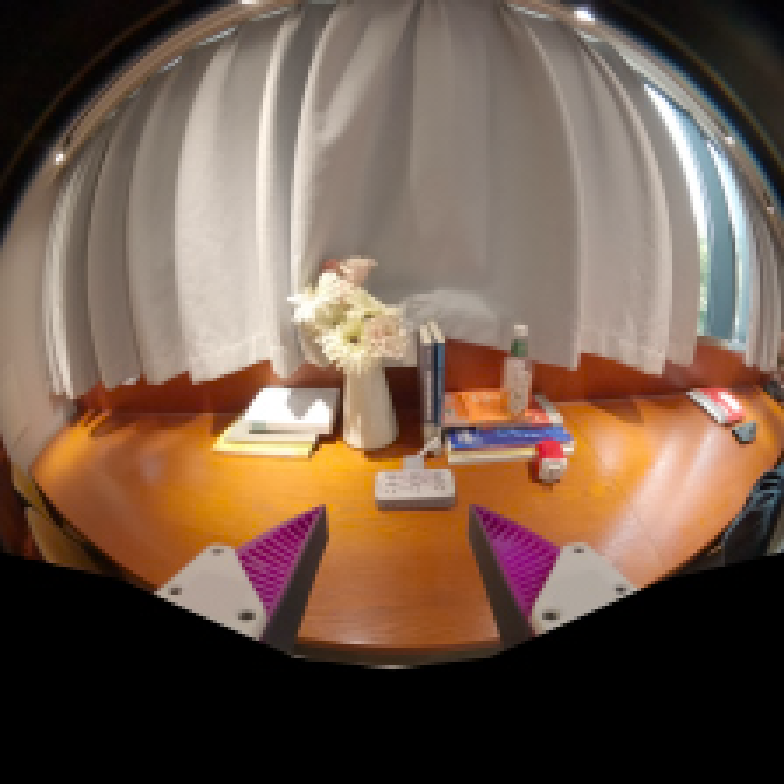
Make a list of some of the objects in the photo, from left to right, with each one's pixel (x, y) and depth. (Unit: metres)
book: [274, 449]; 0.659 m
book: [309, 411]; 0.708 m
flower bouquet: [348, 323]; 0.526 m
white flower vase: [369, 421]; 0.646 m
white power strip: [404, 488]; 0.514 m
book: [425, 344]; 0.562 m
book: [463, 439]; 0.639 m
book: [477, 456]; 0.602 m
book: [484, 407]; 0.693 m
clear plastic bottle: [516, 379]; 0.606 m
red and white cube: [551, 467]; 0.502 m

